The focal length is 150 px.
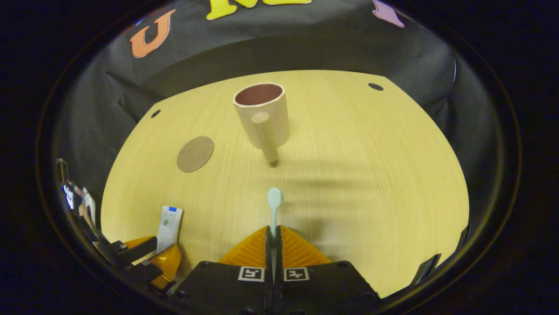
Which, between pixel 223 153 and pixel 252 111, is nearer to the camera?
pixel 252 111

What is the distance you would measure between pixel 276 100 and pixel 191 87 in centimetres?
55.7

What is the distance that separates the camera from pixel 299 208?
198mm

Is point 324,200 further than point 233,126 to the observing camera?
No

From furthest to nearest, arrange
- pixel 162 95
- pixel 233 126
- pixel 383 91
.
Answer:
pixel 162 95 → pixel 383 91 → pixel 233 126

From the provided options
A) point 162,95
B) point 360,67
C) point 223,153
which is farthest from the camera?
point 162,95

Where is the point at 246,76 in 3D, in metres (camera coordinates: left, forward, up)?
(0.124, 0.494, 0.358)

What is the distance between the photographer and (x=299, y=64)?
1.509 ft

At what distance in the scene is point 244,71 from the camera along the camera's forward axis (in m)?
0.48

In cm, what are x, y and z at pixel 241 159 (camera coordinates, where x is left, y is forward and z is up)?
(6.7, 26.0, -0.4)

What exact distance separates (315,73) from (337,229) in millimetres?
540

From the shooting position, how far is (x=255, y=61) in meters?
0.44

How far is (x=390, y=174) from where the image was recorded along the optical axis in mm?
209

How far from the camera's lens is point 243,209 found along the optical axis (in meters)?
0.20

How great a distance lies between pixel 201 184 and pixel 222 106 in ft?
0.85

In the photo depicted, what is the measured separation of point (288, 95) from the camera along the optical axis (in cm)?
37.4

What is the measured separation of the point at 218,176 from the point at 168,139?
23.4 centimetres

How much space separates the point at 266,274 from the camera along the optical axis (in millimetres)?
58

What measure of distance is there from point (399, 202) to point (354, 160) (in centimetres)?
11.9

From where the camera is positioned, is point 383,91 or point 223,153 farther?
point 383,91

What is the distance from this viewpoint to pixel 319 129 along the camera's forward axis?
286 millimetres

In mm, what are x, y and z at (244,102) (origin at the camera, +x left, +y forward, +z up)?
(59, 233, 107)

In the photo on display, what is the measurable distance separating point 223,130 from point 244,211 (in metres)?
0.21
